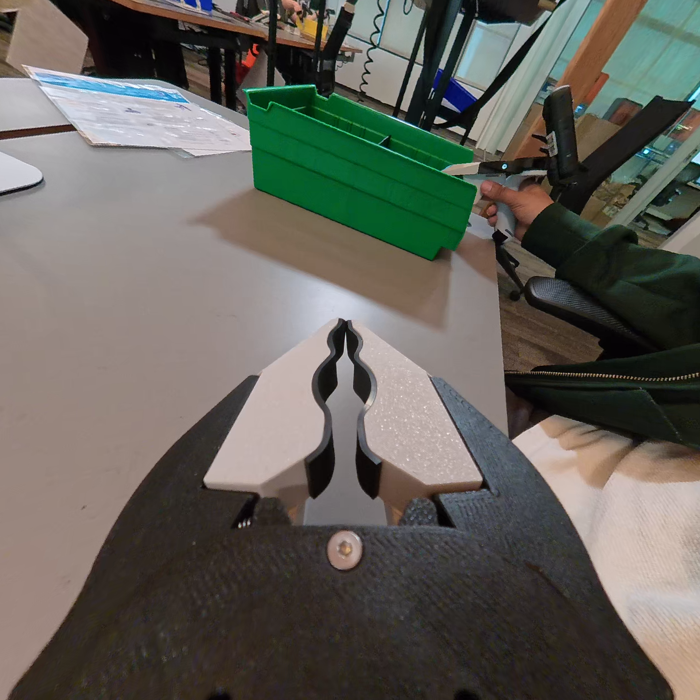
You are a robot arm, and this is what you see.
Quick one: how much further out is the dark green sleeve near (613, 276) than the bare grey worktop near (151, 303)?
By about 13.3cm.

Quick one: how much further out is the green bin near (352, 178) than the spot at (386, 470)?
By about 28.2cm.

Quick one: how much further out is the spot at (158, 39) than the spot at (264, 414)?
By about 171.2cm.

